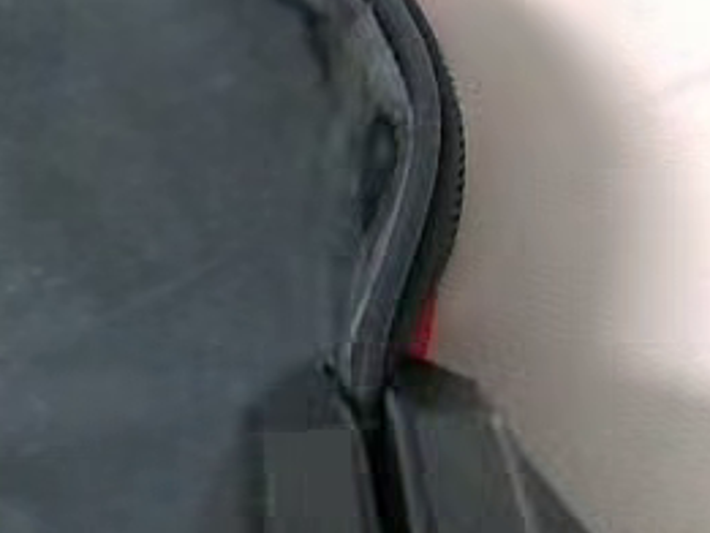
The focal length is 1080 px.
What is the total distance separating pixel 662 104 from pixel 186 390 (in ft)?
0.208

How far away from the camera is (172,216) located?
11.2cm

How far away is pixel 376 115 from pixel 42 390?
44mm

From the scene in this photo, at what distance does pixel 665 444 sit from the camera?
0.349 ft

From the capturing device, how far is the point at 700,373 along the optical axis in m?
0.109

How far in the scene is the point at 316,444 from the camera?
2.96 inches

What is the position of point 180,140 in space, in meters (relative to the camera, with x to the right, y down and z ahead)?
(-0.019, -0.014, 0.116)

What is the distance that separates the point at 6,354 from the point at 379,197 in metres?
0.044

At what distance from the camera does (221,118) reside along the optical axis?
11.5 centimetres

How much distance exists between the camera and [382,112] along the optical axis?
0.346 feet

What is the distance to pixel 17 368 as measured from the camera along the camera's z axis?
0.111 meters

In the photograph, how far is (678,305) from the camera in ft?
0.374

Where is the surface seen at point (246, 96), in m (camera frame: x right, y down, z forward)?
(-0.012, -0.018, 0.115)

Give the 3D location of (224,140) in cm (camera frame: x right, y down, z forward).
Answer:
(-1.4, -1.4, 11.4)

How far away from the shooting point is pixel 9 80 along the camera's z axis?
0.127 m
